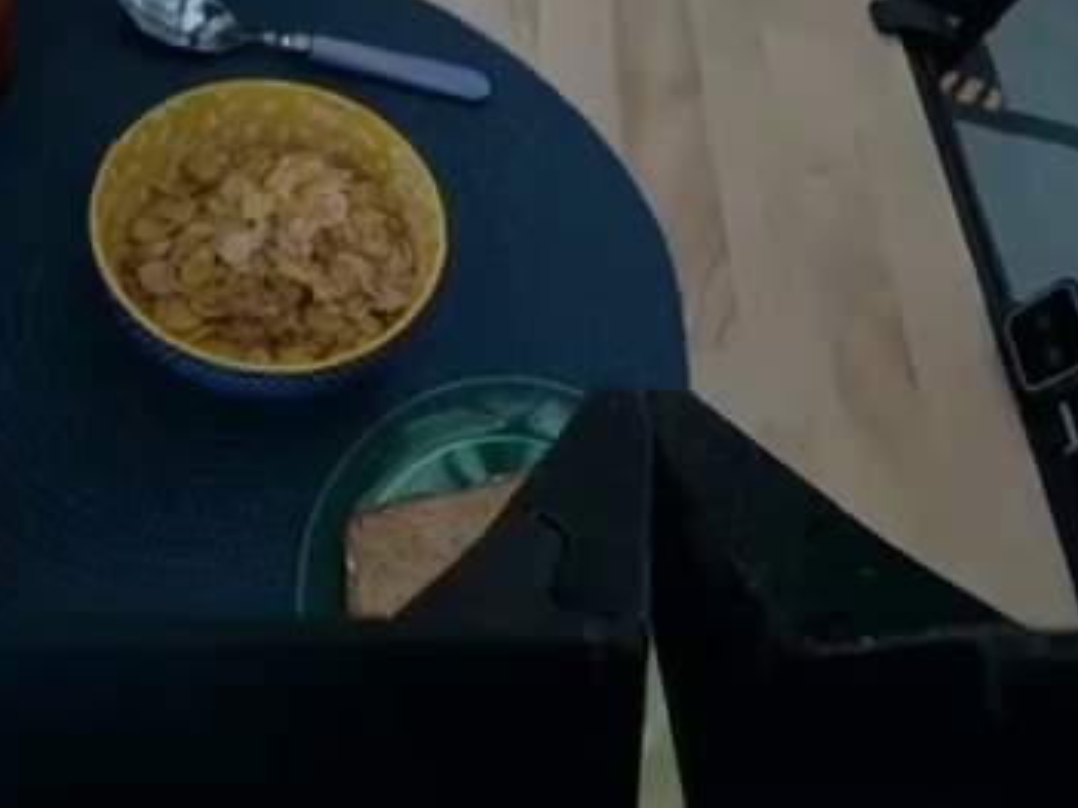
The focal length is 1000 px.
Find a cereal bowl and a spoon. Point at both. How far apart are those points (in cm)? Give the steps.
Cereal bowl: at (256, 118), depth ≈ 37.9 cm
Spoon: at (173, 10), depth ≈ 43.4 cm
Gap in the image plane ≈ 7.8 cm
Depth gap = 43.4 − 37.9 = 5.5 cm
Straight-line distance = √(gap in the image plane² + depth gap²) = √(7.8² + 5.5²) = 9.5 cm
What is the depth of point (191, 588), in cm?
32.5
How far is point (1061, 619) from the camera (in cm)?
43.6
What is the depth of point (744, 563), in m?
0.067
